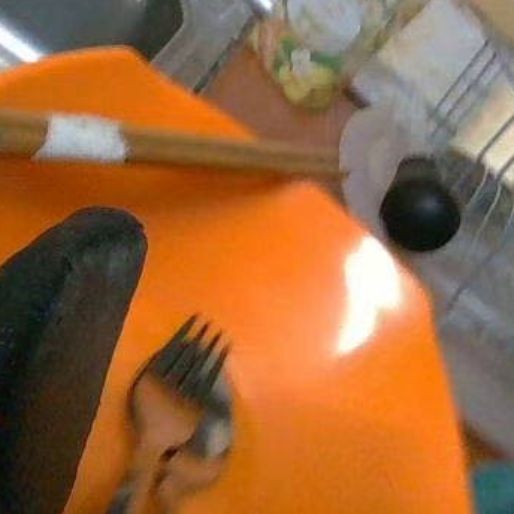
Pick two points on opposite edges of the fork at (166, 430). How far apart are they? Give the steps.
True span ≈ 2.1 cm
Edges: (129, 412), (187, 440)
Span in the image = √((187 - 129)² + (440 - 412)²) = 64 px
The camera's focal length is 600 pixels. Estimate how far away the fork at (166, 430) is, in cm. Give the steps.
Distance from the camera = focal length × true span / span in the image = 600 × 2.1 / 64 = 19.7 cm
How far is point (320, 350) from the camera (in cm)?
23.0
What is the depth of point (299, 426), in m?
0.215
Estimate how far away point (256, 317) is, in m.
0.230
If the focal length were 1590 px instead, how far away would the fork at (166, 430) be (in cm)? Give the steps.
Distance from the camera = focal length × true span / span in the image = 1590 × 2.1 / 64 = 52.2 cm
